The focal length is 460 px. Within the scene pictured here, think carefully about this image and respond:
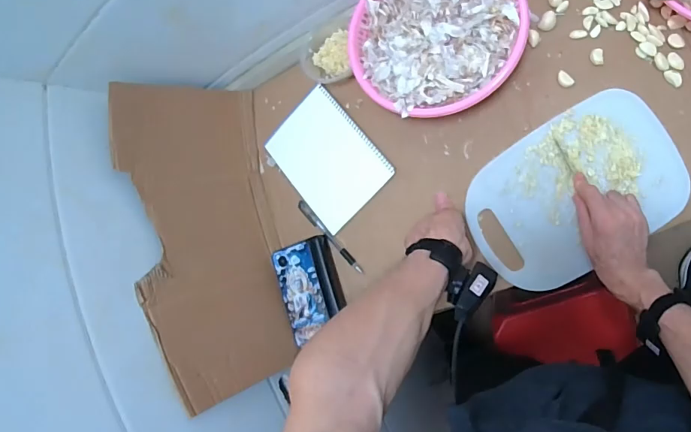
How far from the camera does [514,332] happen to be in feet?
2.998

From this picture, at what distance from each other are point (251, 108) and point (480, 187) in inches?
16.74

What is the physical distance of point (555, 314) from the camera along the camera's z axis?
0.913 m

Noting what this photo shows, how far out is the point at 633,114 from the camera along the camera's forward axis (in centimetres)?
53.9

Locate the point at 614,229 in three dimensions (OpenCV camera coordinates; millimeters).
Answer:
(318, 11, 486)

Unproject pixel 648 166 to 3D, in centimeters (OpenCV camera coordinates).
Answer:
(40.4, -8.0, 53.1)

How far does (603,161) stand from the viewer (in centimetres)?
55.7

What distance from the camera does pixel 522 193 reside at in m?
0.610

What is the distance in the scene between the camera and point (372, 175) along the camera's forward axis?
0.706 metres

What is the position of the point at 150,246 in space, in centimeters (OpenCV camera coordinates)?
(-27.4, 3.2, 60.1)

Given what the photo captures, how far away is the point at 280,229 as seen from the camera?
777mm

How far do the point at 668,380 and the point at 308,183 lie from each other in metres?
0.611

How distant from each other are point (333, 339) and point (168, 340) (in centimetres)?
31.5

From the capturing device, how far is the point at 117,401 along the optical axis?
1.537ft

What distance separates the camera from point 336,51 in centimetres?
69.9

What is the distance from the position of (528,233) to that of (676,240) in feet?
3.152
